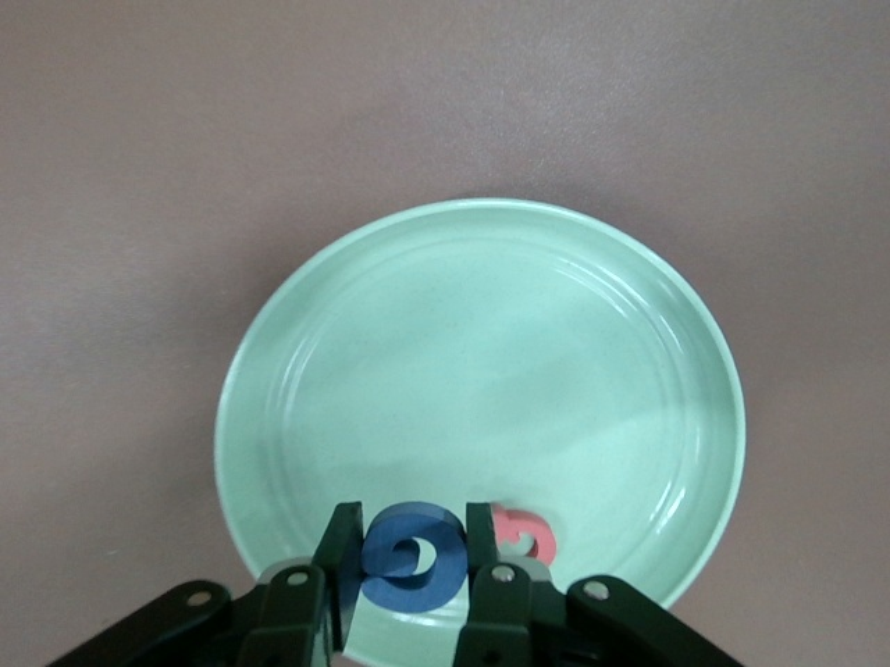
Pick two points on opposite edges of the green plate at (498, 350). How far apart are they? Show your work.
Actual size ≈ 18.7 cm
Edge pixels: (229, 374), (743, 414)
Size in pixels = √((743 − 229)² + (414 − 374)²) = 516 px
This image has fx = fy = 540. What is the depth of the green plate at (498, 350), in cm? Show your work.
Depth = focal length × actual size ÷ size in pixels = 540 × 18.7 ÷ 516 = 19.6 cm
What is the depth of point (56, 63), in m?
0.189
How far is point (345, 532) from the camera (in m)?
0.140
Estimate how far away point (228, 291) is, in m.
0.210
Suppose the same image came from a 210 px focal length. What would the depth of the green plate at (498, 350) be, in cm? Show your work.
Depth = focal length × actual size ÷ size in pixels = 210 × 18.7 ÷ 516 = 7.6 cm
